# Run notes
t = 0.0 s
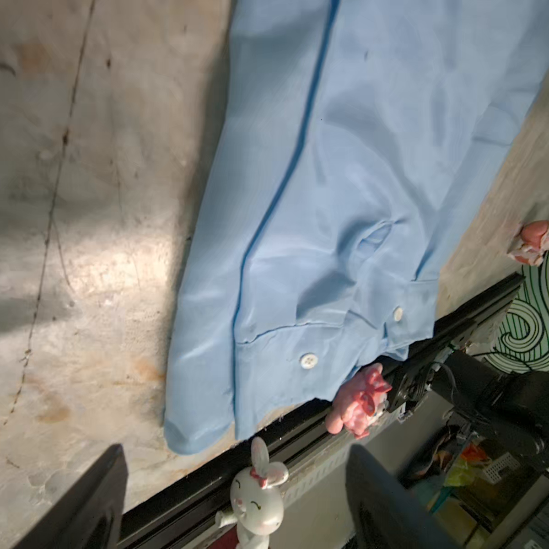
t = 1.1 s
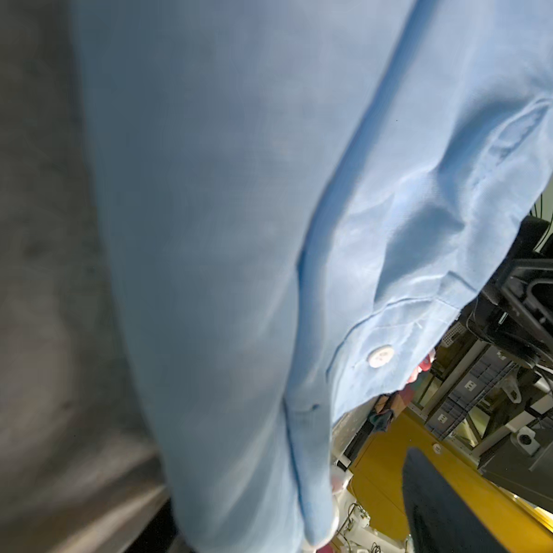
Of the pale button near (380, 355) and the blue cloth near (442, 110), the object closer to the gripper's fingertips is the pale button.
